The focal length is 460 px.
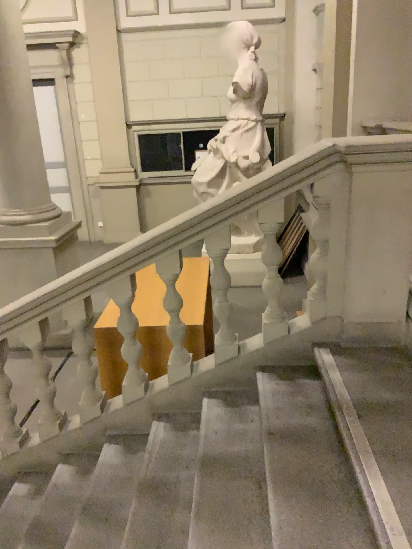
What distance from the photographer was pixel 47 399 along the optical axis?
2.80m

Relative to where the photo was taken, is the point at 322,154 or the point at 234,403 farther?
the point at 234,403

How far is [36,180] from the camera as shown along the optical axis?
4949mm

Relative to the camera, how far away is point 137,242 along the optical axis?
7.96 feet

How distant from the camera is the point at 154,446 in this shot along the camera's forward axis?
239 centimetres

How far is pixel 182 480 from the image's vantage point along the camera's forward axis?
2.14 meters

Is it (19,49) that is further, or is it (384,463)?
(19,49)

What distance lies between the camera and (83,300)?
251 centimetres

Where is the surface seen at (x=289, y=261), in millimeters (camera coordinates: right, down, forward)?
(444, -36, 2402)

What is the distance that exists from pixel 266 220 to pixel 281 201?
0.41 ft

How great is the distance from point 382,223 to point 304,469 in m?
1.16

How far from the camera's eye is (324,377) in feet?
7.13

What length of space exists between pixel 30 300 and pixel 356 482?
184 cm

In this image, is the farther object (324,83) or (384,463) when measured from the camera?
(324,83)

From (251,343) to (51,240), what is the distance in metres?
3.16

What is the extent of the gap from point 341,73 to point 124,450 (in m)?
3.93

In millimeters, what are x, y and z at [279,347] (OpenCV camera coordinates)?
(402, 430, 2492)

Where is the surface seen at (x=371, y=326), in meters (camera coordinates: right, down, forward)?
(0.86, 0.30, 2.36)

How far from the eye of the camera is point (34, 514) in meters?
2.40

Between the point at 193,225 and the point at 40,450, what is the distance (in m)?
1.72

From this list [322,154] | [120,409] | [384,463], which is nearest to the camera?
[384,463]

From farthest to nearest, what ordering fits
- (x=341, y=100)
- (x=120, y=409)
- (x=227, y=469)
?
(x=341, y=100)
(x=120, y=409)
(x=227, y=469)

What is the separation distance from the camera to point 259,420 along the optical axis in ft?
6.84
